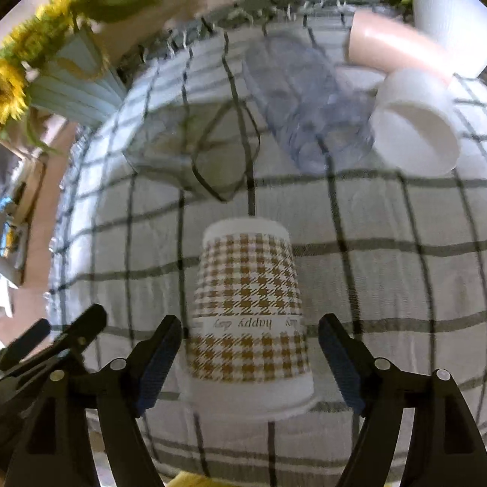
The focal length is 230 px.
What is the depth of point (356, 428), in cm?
11.3
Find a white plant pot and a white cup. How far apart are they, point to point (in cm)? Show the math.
White plant pot: pixel (84, 102), depth ≈ 21.6 cm
White cup: pixel (249, 369), depth ≈ 8.6 cm
Difference in the image plane ≈ 36.6 cm
Depth difference = 21.6 − 8.6 = 13.0 cm
Straight-line distance = √(difference in the image plane² + depth difference²) = √(36.6² + 13.0²) = 38.8 cm
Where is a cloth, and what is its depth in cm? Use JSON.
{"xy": [432, 269], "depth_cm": 12.0}
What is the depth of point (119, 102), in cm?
26.6
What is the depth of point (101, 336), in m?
0.190
